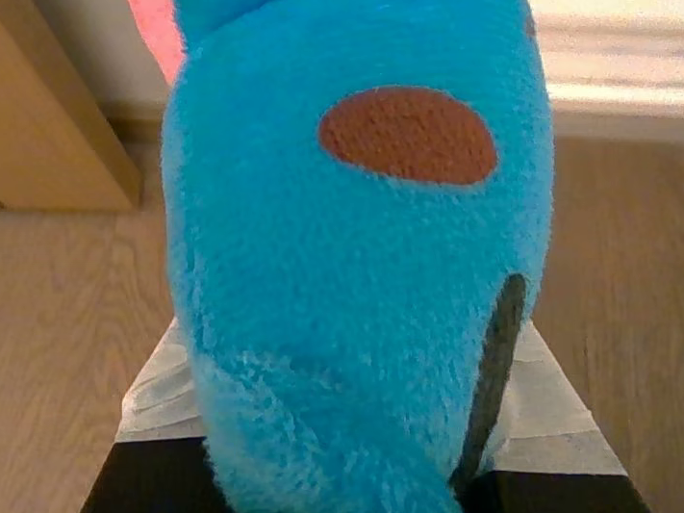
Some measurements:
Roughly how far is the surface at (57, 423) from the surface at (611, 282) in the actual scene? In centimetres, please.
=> They're about 60.5 centimetres apart.
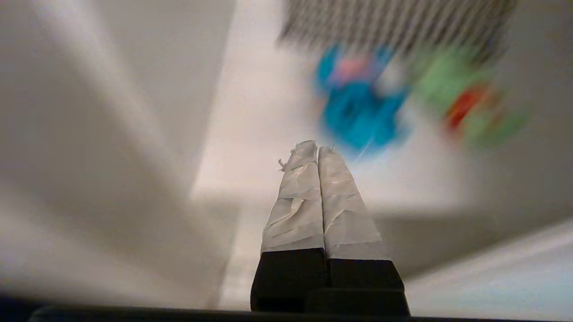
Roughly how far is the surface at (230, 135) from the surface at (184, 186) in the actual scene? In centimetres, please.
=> They're about 11.4 centimetres apart.
